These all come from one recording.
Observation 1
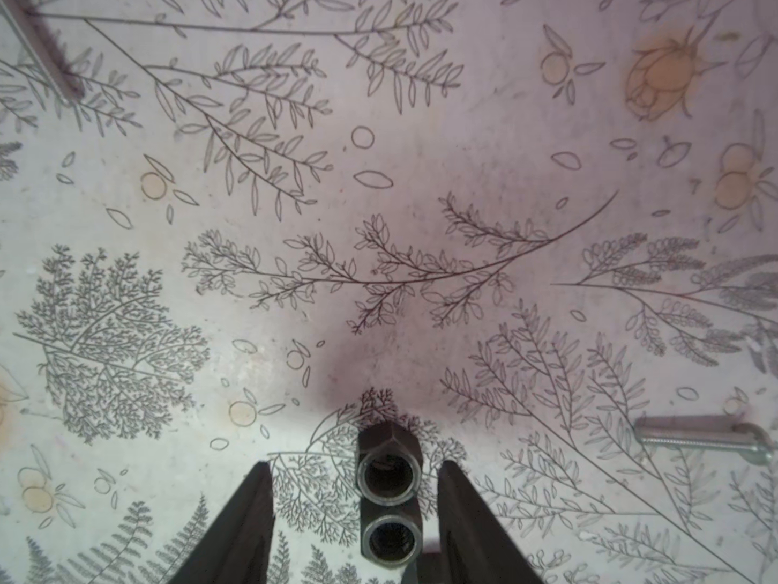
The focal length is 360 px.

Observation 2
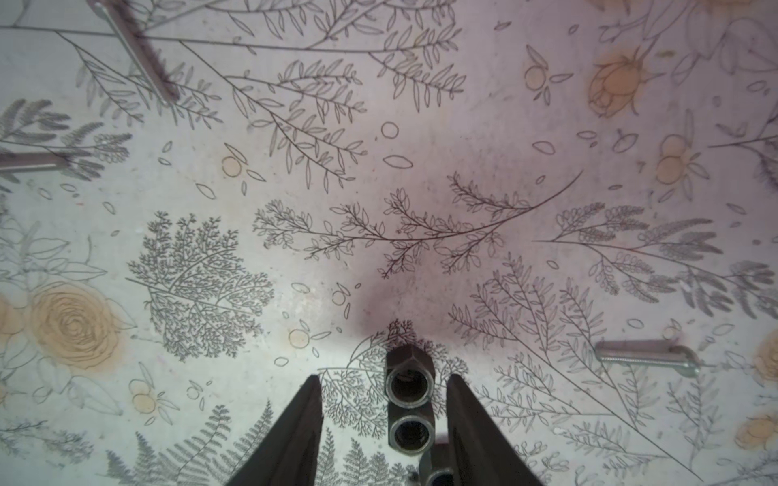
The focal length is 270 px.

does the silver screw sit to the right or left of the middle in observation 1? right
